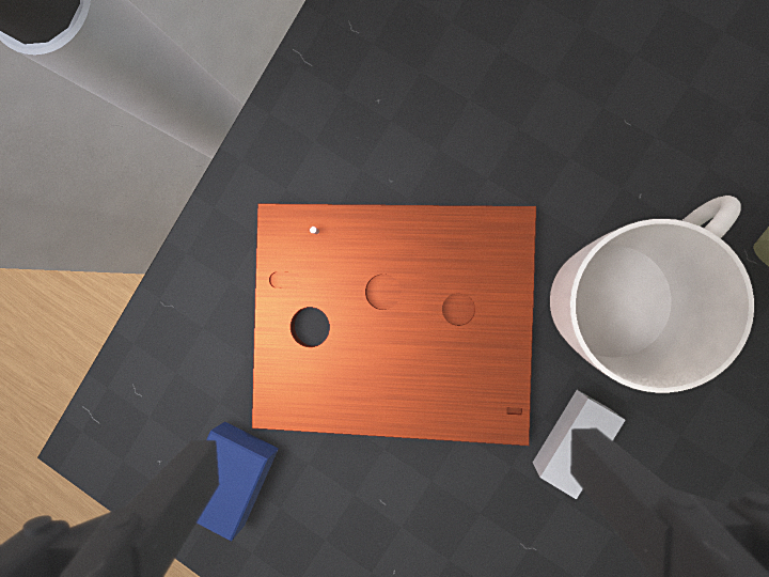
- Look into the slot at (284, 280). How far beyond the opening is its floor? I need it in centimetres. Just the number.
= 0.4
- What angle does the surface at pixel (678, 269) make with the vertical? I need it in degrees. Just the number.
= 5
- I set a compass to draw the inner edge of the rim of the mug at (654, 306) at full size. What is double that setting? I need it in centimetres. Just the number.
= 8.8
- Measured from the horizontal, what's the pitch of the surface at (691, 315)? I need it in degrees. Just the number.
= 85
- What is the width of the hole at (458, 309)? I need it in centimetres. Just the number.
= 2.3
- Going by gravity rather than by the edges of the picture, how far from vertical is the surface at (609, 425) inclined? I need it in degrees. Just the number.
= 90
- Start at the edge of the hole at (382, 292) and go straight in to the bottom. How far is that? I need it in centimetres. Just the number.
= 0.6
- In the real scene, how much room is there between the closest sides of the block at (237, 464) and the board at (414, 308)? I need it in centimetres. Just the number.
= 0.9
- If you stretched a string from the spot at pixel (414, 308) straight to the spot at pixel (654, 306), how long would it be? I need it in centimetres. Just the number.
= 16.4
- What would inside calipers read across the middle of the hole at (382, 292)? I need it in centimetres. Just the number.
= 2.6
